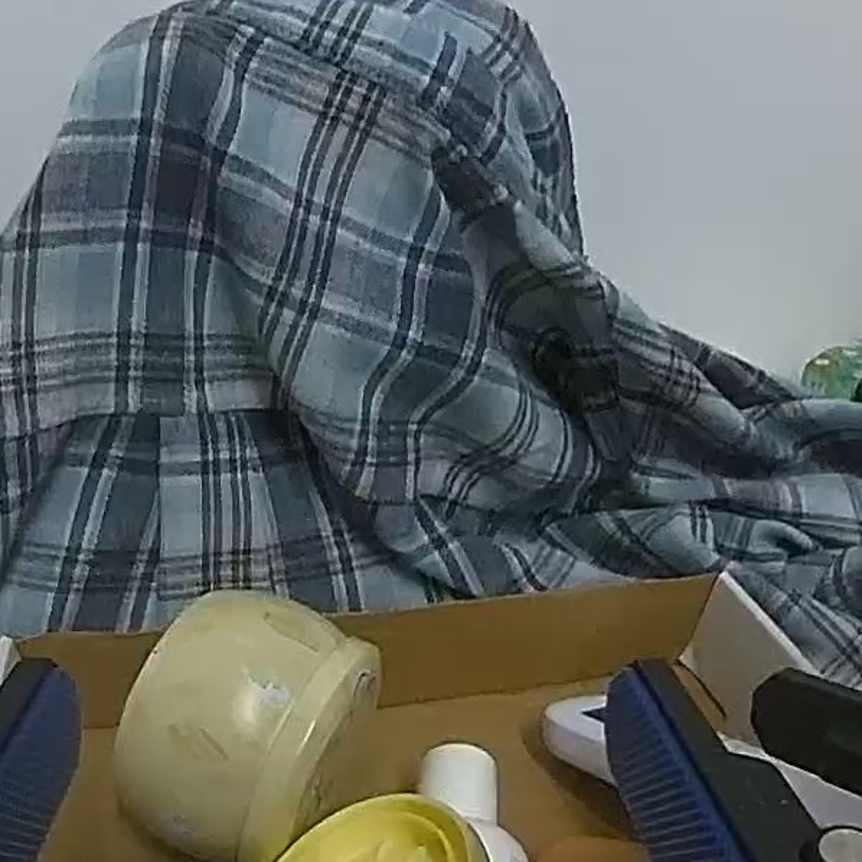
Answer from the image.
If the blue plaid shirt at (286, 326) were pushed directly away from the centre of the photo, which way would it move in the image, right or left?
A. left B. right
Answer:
A. left
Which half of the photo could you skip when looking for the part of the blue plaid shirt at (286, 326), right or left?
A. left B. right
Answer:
B. right
